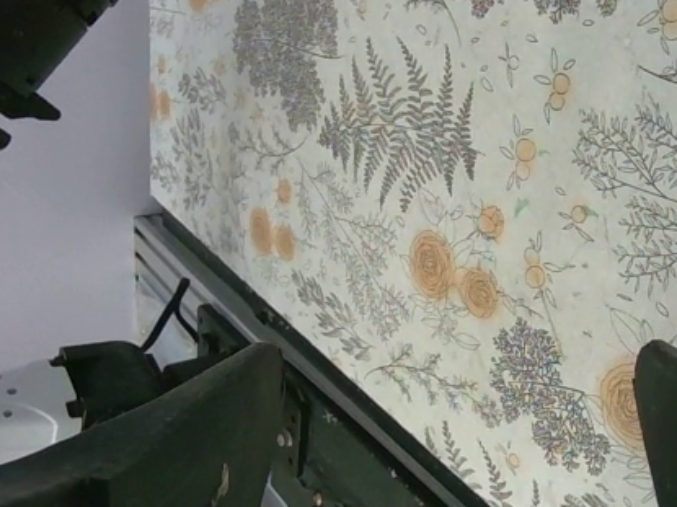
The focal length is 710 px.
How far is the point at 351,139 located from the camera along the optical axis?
0.45 meters

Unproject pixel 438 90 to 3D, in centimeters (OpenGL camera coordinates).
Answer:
(5.4, 8.7, -37.6)

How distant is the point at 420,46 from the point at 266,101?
0.19 meters

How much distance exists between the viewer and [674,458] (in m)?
0.11

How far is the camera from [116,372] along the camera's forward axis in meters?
0.56

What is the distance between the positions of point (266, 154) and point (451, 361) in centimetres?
24.0

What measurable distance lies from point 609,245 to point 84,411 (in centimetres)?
39.2

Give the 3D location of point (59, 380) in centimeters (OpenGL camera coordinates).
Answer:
(-19.2, -9.0, -53.3)

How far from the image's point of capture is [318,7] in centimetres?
46.5

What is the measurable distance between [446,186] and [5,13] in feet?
0.73

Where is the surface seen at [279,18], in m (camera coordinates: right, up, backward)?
(-0.039, 0.164, -0.511)

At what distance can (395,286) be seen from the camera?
433 mm

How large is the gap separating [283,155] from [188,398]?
434 mm

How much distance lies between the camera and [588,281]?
0.995 feet

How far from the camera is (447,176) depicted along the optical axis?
1.239ft

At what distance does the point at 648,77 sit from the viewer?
0.27 meters

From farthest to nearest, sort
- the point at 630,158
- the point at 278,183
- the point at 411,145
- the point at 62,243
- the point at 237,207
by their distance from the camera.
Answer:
the point at 62,243 → the point at 237,207 → the point at 278,183 → the point at 411,145 → the point at 630,158

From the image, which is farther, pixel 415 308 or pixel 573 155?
pixel 415 308

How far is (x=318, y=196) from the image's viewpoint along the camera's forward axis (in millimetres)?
496

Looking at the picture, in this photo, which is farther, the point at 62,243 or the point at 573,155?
the point at 62,243

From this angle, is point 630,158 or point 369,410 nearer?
point 630,158

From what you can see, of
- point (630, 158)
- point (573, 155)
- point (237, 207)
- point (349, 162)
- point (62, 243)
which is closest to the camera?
point (630, 158)

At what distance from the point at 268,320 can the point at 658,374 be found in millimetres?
483
